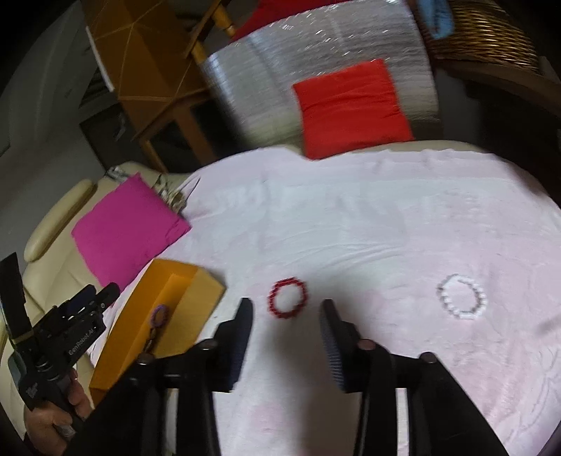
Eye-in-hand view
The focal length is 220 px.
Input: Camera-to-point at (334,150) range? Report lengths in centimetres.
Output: 68
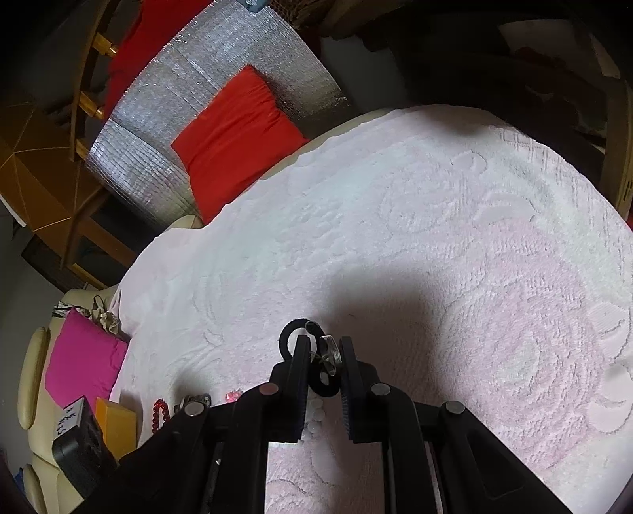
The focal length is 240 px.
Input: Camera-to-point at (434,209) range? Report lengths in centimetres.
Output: 19
